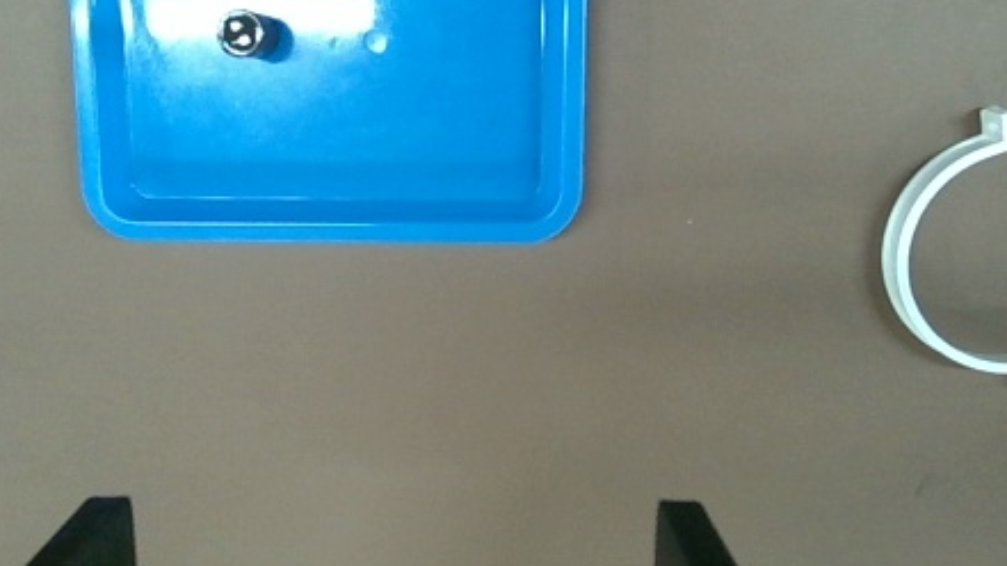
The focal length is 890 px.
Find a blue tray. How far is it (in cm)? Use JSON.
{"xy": [329, 17], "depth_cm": 59.2}
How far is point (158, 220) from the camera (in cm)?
59.6
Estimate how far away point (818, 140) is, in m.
0.59
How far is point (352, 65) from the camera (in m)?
0.60
